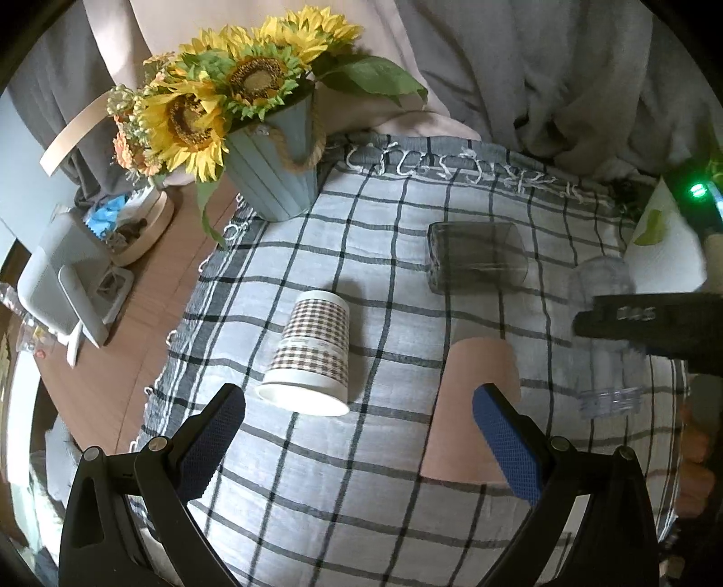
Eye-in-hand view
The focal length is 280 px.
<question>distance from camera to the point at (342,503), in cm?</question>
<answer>19.3</answer>
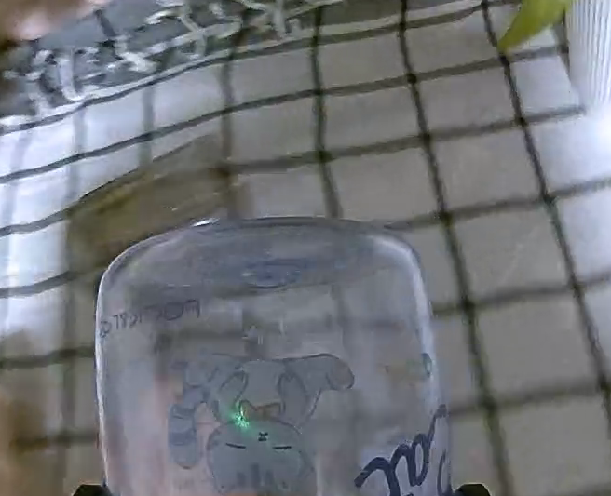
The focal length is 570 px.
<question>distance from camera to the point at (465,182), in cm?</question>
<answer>31.5</answer>
